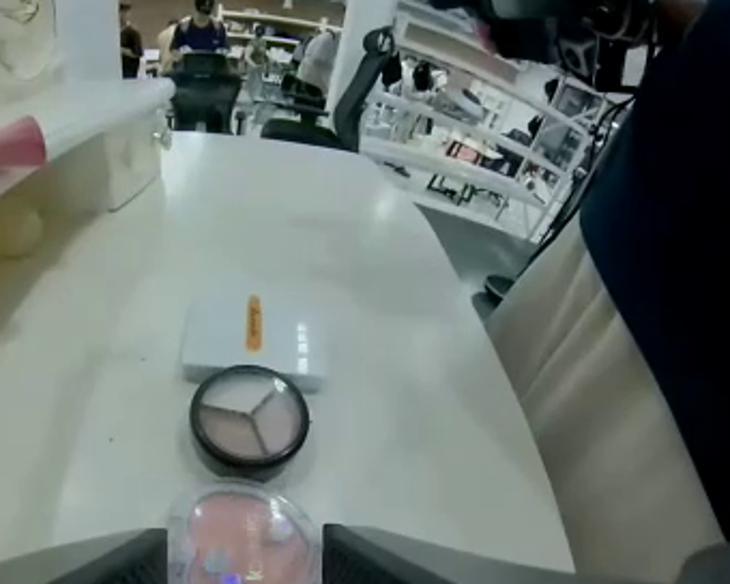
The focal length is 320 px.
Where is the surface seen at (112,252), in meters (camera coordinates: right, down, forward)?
(-0.168, -0.037, 0.183)

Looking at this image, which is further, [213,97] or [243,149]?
[213,97]

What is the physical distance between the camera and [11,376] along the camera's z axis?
9.0 cm

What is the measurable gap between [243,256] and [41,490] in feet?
0.62

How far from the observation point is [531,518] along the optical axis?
0.485 ft

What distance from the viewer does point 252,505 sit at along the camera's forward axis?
9.2 cm

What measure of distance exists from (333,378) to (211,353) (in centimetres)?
6.5

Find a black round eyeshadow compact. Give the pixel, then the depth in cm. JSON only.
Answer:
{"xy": [250, 421], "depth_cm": 11.3}

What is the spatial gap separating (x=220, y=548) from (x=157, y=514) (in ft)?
0.09

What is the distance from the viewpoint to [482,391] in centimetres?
20.5

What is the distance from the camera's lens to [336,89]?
7.062ft

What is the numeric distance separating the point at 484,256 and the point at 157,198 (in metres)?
2.52

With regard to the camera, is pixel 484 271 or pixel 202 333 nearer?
pixel 202 333

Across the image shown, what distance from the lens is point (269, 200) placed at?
309 millimetres

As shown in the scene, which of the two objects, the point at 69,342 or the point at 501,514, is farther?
the point at 501,514

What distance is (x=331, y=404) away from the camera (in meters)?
0.15

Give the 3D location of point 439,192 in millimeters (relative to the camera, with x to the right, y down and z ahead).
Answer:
(758, -998, 3486)

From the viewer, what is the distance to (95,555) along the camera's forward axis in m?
0.04
